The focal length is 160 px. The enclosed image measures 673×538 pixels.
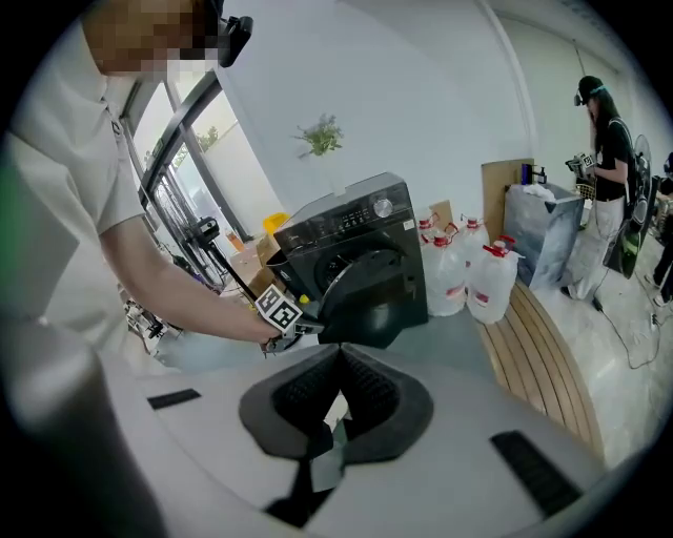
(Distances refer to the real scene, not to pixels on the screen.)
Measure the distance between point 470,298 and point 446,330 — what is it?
0.836 feet

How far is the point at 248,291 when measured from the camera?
1.11 metres

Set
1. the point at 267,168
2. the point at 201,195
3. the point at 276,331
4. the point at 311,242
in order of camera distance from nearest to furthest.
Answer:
1. the point at 276,331
2. the point at 311,242
3. the point at 267,168
4. the point at 201,195

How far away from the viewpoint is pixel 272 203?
1.65 metres

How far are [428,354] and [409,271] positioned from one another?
20.38 inches

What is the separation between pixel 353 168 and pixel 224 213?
1724 millimetres

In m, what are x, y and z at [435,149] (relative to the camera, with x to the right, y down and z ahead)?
(0.688, -0.862, 0.899)

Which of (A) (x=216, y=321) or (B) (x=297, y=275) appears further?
(B) (x=297, y=275)

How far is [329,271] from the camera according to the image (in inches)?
29.73

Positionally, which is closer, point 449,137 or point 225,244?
point 449,137

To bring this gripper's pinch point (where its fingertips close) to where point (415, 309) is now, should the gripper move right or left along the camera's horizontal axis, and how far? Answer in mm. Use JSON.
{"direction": "right", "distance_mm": 428}

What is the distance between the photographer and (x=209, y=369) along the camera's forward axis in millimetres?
1330

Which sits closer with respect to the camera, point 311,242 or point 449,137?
point 311,242

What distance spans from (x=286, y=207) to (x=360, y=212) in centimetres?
100.1

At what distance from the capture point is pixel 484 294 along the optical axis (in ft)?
2.37

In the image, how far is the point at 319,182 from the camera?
117.6cm

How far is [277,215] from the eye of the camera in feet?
4.45

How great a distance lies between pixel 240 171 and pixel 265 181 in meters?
0.35

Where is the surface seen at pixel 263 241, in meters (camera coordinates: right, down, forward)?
(-0.845, -0.301, 1.642)

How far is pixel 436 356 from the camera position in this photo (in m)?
0.74

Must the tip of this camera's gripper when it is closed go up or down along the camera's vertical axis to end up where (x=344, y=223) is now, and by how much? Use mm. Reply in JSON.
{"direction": "up", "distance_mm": 223}

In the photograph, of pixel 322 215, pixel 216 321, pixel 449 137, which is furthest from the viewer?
pixel 449 137

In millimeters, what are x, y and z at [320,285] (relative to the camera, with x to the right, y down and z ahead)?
(-106, 87, 828)

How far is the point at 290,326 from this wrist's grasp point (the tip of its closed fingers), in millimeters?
287

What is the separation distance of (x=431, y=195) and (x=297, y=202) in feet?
3.62

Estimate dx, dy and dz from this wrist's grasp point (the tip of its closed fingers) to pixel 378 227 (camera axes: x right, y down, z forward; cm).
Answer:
(14.7, -20.7, 47.3)

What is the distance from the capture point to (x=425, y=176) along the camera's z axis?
102.5 cm
